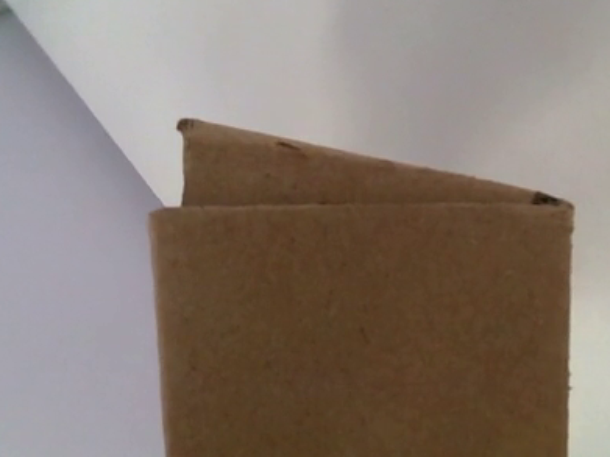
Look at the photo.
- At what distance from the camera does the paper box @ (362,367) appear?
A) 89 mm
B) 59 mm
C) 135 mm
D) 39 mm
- B
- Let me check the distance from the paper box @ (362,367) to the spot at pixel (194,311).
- 17 mm
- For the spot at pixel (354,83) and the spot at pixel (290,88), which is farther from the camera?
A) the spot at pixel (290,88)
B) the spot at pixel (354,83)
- A
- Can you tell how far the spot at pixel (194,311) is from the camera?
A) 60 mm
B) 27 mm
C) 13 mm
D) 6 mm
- A
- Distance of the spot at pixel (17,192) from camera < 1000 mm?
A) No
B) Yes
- B
